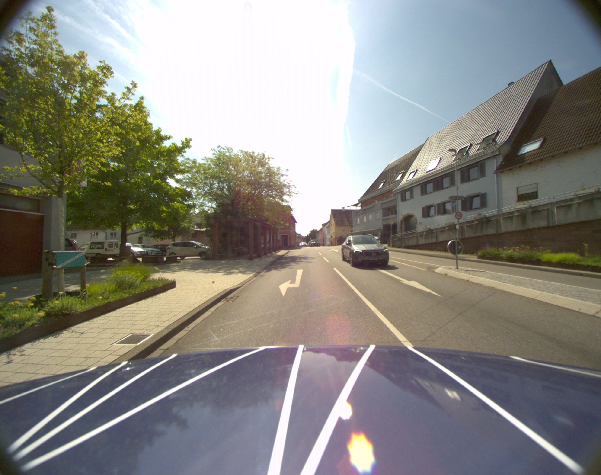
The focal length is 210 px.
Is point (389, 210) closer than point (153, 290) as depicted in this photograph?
No

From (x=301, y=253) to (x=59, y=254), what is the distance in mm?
16780

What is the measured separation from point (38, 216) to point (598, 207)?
22.2 meters

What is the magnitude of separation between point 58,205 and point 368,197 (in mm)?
39676

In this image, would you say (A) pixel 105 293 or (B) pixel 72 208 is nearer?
(A) pixel 105 293

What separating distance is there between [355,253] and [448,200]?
18.4 metres

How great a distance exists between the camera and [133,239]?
1607 inches

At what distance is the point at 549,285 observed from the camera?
6.45 m

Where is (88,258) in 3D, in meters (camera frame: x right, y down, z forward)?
(-19.62, 1.66, 19.39)

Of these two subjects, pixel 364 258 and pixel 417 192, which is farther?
pixel 417 192

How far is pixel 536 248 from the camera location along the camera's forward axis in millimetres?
12127

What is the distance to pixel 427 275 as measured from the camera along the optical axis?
8193 millimetres

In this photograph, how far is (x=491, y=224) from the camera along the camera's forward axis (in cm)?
1435

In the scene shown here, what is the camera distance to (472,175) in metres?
22.8

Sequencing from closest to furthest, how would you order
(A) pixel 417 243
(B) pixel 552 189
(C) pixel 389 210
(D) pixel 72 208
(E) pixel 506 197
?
(D) pixel 72 208, (B) pixel 552 189, (E) pixel 506 197, (A) pixel 417 243, (C) pixel 389 210

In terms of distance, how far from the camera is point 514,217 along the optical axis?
1301cm

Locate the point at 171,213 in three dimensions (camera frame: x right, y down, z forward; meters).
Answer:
(-6.94, -1.40, 11.23)

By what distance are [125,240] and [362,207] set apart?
166 ft

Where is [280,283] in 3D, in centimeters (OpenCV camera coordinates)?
(-80, 164, 803)

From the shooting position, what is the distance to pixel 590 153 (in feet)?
42.7

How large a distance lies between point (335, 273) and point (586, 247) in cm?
1239

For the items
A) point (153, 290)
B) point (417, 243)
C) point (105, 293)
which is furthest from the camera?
point (417, 243)

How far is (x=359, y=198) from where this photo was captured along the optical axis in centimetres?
4327
